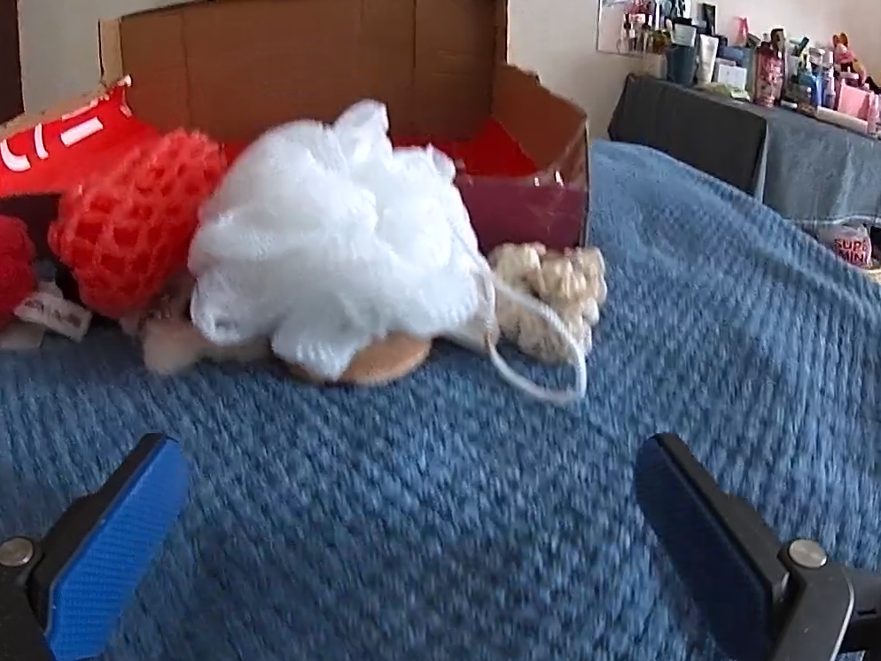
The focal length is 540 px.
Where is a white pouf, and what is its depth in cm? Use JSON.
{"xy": [335, 235], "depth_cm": 14.0}
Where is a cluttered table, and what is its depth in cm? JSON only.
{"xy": [849, 147], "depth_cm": 79.6}
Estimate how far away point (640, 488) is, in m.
0.099
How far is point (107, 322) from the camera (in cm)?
19.5
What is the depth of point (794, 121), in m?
0.860
